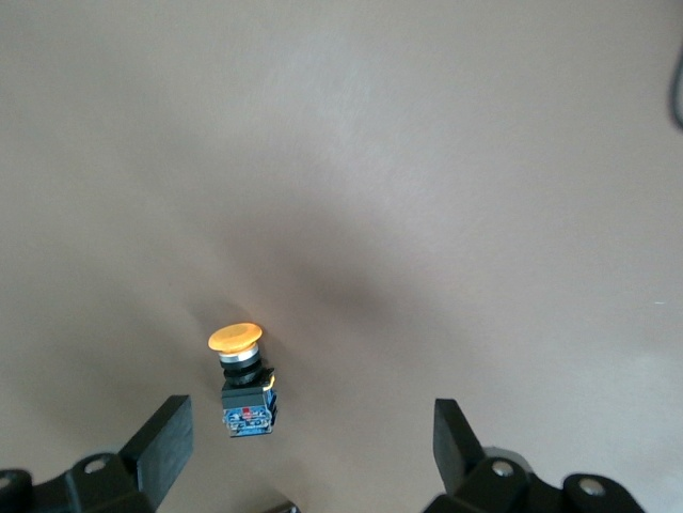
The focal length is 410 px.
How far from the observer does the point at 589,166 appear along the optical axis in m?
0.297

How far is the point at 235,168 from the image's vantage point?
30.2cm

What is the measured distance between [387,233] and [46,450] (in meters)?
0.337

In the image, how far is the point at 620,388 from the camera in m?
0.327

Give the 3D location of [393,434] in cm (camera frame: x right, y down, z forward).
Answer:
(4.0, 14.4, 33.7)

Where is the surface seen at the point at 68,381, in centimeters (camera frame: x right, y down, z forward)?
(-22.4, 10.0, 33.3)

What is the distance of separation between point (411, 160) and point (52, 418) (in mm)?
356

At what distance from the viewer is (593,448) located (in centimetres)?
33.6

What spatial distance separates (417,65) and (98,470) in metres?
0.287

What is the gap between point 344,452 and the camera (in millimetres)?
341

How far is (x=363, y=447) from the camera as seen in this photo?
1.115 ft

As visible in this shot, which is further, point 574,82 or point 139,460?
point 574,82

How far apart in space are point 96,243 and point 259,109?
0.528 feet

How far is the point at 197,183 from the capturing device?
0.304 meters

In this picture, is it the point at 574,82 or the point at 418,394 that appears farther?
the point at 418,394

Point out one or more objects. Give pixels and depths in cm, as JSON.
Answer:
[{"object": "button", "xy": [243, 377], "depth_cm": 30.5}]

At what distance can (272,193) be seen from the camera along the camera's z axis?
0.305m

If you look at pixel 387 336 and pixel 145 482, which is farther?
pixel 387 336
